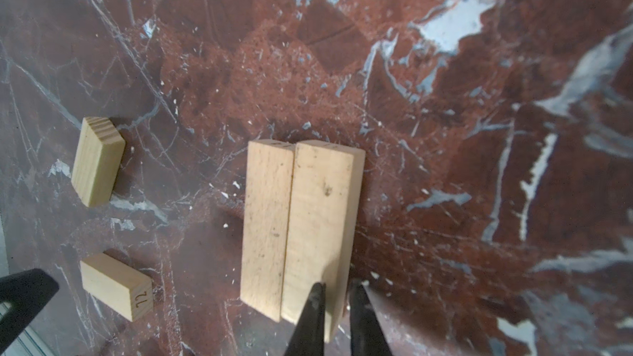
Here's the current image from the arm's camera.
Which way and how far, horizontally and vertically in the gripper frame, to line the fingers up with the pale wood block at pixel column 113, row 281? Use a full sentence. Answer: Aligning the claw with the pale wood block at pixel column 113, row 281 in the tool frame takes 162 mm left and 71 mm down.
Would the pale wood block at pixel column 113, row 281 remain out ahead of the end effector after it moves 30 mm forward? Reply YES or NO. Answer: YES
